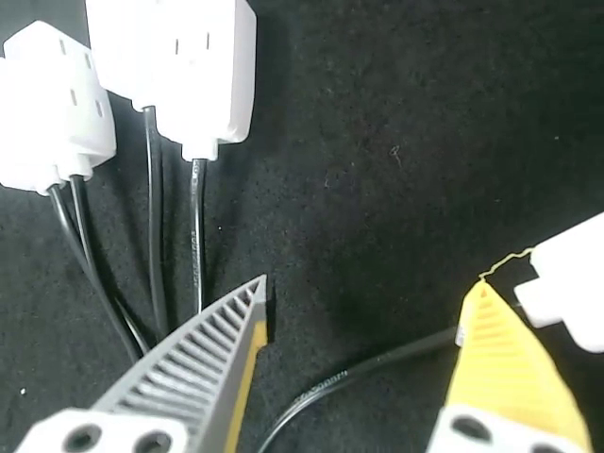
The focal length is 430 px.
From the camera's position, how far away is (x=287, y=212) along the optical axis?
0.492 feet

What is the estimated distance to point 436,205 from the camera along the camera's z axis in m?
0.133

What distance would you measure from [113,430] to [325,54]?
0.417 ft

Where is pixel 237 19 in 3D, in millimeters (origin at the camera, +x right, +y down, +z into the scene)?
(-18, -67, 142)

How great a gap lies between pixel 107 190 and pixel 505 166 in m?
0.148

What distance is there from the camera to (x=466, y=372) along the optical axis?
0.303 ft

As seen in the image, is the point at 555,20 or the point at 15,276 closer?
the point at 555,20

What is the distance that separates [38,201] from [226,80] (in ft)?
0.362

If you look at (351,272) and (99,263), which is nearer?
(351,272)

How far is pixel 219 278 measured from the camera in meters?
0.157

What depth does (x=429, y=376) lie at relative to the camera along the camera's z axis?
131mm

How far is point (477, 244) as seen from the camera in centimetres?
12.9

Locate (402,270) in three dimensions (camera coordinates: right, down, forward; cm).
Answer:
(3.5, 1.5, 13.6)

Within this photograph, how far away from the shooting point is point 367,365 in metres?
0.137

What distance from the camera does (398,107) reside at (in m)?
0.139

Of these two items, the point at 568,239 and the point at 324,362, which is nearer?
the point at 568,239

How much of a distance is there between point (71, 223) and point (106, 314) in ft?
0.130
